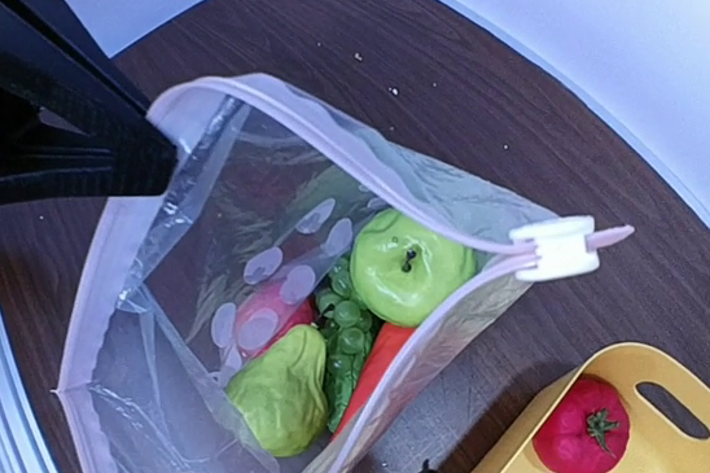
Question: To grab the tomato at 581,425 from the side while staying clear of the green apple, approach from its right or left side, camera's view?
Answer: right

Question: If the photo is cropped starting at the lower edge, would the green fruit at 283,393 be removed before the green apple?
Answer: yes

Question: A lid slides in horizontally and hides the green fruit at 283,393 only after hiding the green apple. From which side of the image does it enter: right or left?
Answer: right

Question: Which of the tomato at 581,425 or the green apple sits with a smaller gap to the image's lower border?
Answer: the tomato

